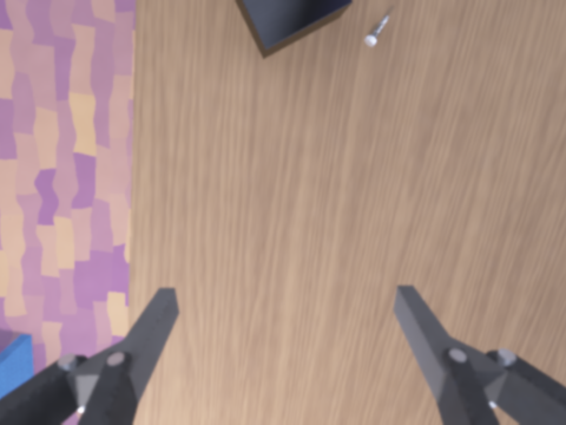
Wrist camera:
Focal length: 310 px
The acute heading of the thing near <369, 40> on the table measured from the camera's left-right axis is 55 deg.
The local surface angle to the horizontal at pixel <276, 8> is 0 deg.
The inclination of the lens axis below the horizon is 74 deg.
